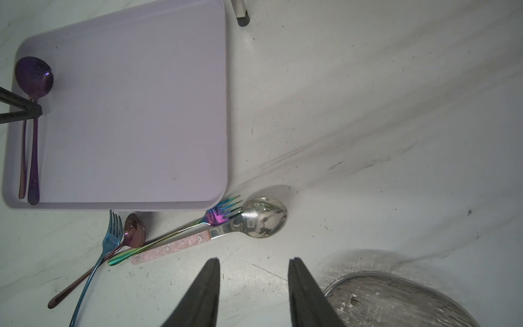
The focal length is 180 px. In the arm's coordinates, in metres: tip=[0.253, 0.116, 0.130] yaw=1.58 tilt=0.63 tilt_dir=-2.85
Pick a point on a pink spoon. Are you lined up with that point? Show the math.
Pink spoon: at (262, 216)
Going straight down, the gripper lands at: (275, 231)
Error right in the picture ≈ -0.012 m
Error up in the picture ≈ 0.014 m
Picture right, in the arm's axes = (cos(yaw), sin(yaw)) = (cos(1.58), sin(1.58)) = (-0.009, 1.000)
Picture up, in the arm's axes = (-sin(yaw), cos(yaw)) = (-1.000, -0.009)
Move = error right × picture right + error up × picture up = -0.012 × (-0.009, 1.000) + 0.014 × (-1.000, -0.009) = (-0.014, -0.012) m
New position = tip + move = (0.253, 0.116) + (-0.014, -0.012) = (0.239, 0.104) m
Length of the move = √((-0.014)² + (-0.012)²) = 0.018 m
Lined up (within 0.02 m)? 0.018 < 0.02, so yes
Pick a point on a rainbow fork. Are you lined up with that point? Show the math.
Rainbow fork: at (217, 216)
Going straight down, the gripper lands at: (275, 231)
Error right in the picture ≈ -0.070 m
Error up in the picture ≈ 0.010 m
Picture right, in the arm's axes = (cos(yaw), sin(yaw)) = (cos(1.58), sin(1.58)) = (-0.009, 1.000)
Picture up, in the arm's axes = (-sin(yaw), cos(yaw)) = (-1.000, -0.009)
Move = error right × picture right + error up × picture up = -0.070 × (-0.009, 1.000) + 0.010 × (-1.000, -0.009) = (-0.009, -0.070) m
New position = tip + move = (0.253, 0.116) + (-0.009, -0.070) = (0.244, 0.046) m
Length of the move = √((-0.009)² + (-0.070)²) = 0.071 m
Lined up (within 0.02 m)? 0.071 ≥ 0.02, so no
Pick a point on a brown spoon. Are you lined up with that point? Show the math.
Brown spoon: at (134, 230)
Going straight down, the gripper lands at: (275, 231)
Error right in the picture ≈ -0.178 m
Error up in the picture ≈ -0.009 m
Picture right, in the arm's axes = (cos(yaw), sin(yaw)) = (cos(1.58), sin(1.58)) = (-0.009, 1.000)
Picture up, in the arm's axes = (-sin(yaw), cos(yaw)) = (-1.000, -0.009)
Move = error right × picture right + error up × picture up = -0.178 × (-0.009, 1.000) + (-0.009) × (-1.000, -0.009) = (0.011, -0.178) m
New position = tip + move = (0.253, 0.116) + (0.011, -0.178) = (0.264, -0.062) m
Length of the move = √(0.011² + (-0.178)²) = 0.178 m
Lined up (within 0.02 m)? 0.178 ≥ 0.02, so no
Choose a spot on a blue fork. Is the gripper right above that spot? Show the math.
Blue fork: at (110, 240)
Going straight down, the gripper lands at: (275, 231)
Error right in the picture ≈ -0.222 m
Error up in the picture ≈ -0.026 m
Picture right, in the arm's axes = (cos(yaw), sin(yaw)) = (cos(1.58), sin(1.58)) = (-0.009, 1.000)
Picture up, in the arm's axes = (-sin(yaw), cos(yaw)) = (-1.000, -0.009)
Move = error right × picture right + error up × picture up = -0.222 × (-0.009, 1.000) + (-0.026) × (-1.000, -0.009) = (0.028, -0.222) m
New position = tip + move = (0.253, 0.116) + (0.028, -0.222) = (0.281, -0.106) m
Length of the move = √(0.028² + (-0.222)²) = 0.224 m
Lined up (within 0.02 m)? 0.224 ≥ 0.02, so no
